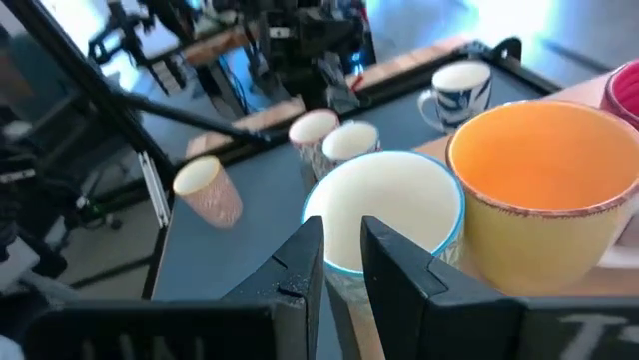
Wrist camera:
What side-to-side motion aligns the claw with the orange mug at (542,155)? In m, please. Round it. About 0.13 m to the right, I think.
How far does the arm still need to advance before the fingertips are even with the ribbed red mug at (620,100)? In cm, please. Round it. About 10 cm along the axis.
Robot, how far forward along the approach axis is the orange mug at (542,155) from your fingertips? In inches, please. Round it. I'd say 4 in.
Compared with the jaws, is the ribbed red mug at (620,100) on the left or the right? Right, that's it.
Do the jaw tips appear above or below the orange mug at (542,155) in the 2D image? The jaw tips appear below the orange mug at (542,155) in the 2D image.
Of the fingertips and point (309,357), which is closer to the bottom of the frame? Point (309,357) is nearer the bottom of the frame than the fingertips.
